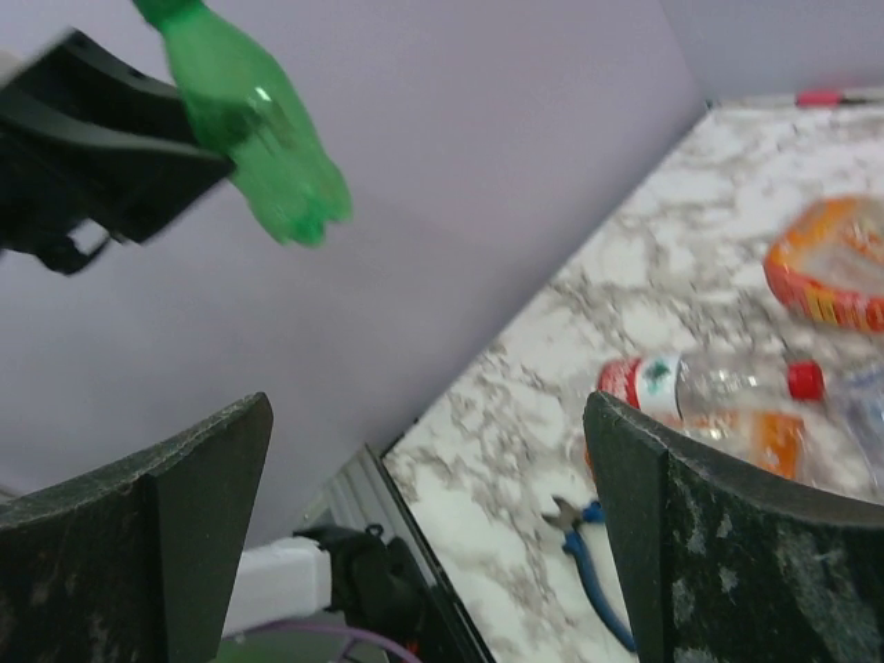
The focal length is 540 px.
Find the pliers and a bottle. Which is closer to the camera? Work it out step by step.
Pliers: at (569, 518), depth ~ 50.3 cm
Bottle: at (246, 113), depth ~ 26.9 cm
Depths: 26.9 < 50.3
Answer: bottle
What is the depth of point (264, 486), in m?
0.771
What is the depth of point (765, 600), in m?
0.065
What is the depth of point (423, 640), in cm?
52.9
